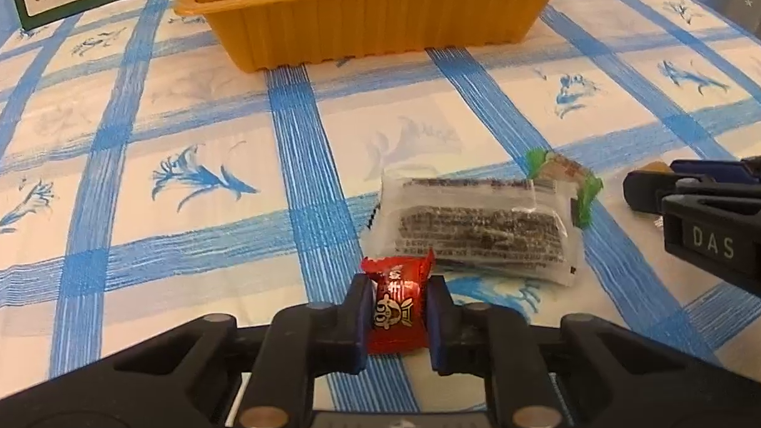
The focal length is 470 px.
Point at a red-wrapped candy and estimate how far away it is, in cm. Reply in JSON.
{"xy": [398, 306], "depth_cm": 14.5}
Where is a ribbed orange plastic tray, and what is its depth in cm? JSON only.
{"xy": [376, 14], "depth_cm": 29.4}
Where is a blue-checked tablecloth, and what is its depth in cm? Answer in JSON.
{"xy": [164, 127], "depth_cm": 27.0}
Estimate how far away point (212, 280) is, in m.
0.19
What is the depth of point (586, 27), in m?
0.37
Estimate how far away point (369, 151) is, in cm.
25.3
